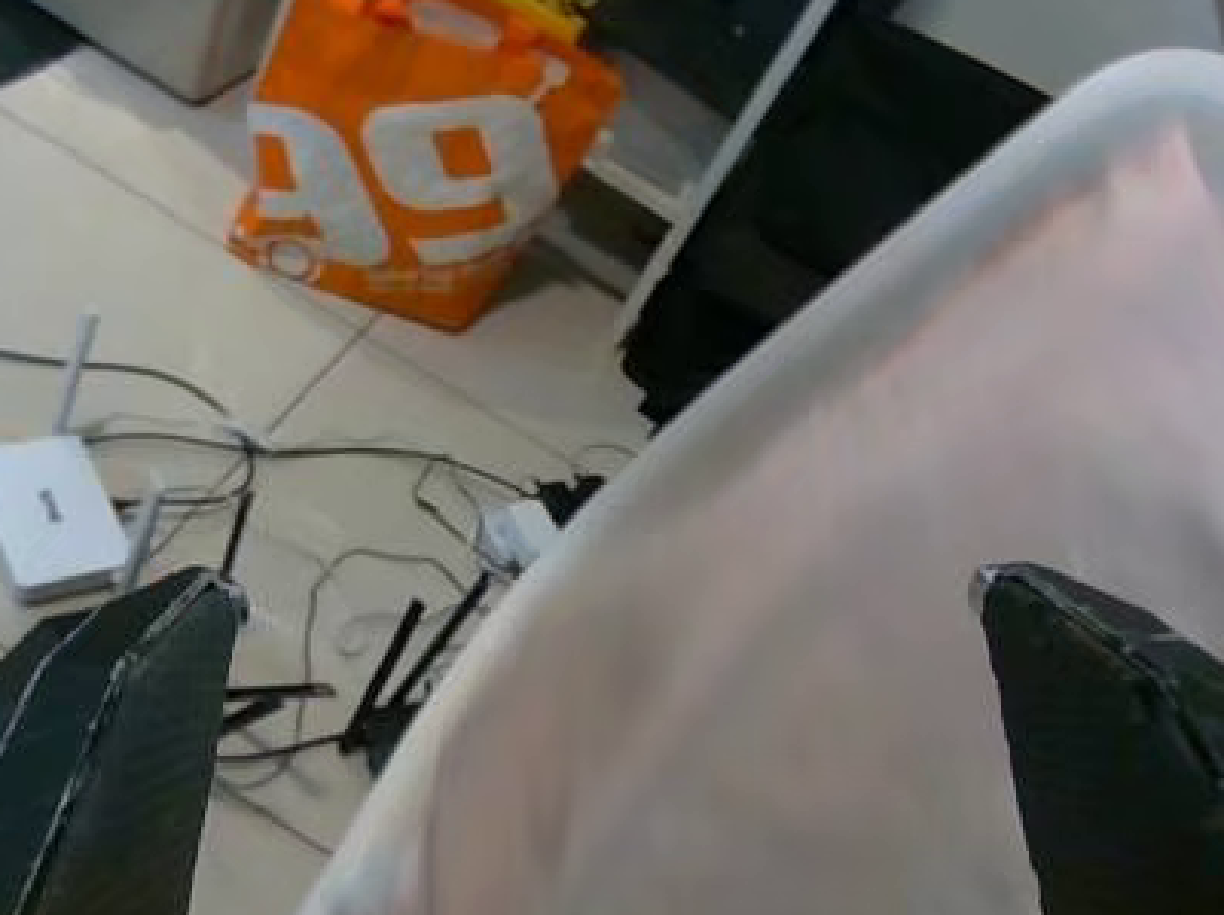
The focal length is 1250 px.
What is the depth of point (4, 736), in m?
0.081
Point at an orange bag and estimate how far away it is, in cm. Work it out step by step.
Location: (425, 126)
Endpoints: (262, 85), (548, 208)
Apparent size = sqrt((548 - 262)^2 + (208 - 85)^2) = 311 px
Physical size: about 32.9 cm
Distance from the camera = focal length * physical size / apparent size = 1250 * 32.9 / 311 = 132.2 cm
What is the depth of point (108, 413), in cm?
117.5
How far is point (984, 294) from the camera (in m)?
0.520
